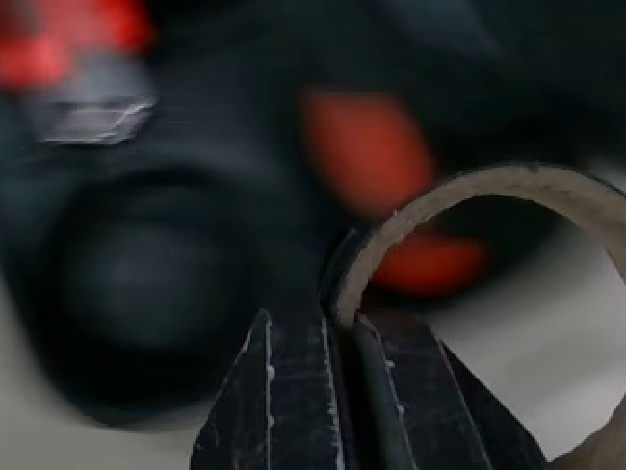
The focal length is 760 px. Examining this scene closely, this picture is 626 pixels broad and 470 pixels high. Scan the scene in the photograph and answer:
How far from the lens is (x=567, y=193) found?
5.34 inches

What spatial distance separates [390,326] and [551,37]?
0.326ft

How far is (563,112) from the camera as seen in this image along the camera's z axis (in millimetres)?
160

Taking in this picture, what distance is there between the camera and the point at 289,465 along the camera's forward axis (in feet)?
0.210

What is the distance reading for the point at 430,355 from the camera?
81 millimetres

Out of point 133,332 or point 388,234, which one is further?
point 133,332

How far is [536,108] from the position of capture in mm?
161

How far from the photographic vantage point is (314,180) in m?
0.161

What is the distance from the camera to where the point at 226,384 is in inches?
3.02

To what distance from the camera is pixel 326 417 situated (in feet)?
0.229

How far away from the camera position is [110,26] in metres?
0.173

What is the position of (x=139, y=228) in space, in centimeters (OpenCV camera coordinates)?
(-3.6, -0.1, 16.2)

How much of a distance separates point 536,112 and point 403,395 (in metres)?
0.102

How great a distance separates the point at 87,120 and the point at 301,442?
0.390ft

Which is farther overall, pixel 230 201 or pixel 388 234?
pixel 230 201

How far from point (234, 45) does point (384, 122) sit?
3.8 centimetres

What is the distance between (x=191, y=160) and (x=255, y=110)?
1.7 cm

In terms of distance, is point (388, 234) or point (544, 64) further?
point (544, 64)

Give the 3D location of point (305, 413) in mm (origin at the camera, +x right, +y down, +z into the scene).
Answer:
(-1, 16, 70)

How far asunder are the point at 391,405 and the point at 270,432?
0.040 feet

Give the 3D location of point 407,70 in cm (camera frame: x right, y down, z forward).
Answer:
(2.0, -3.4, 16.3)
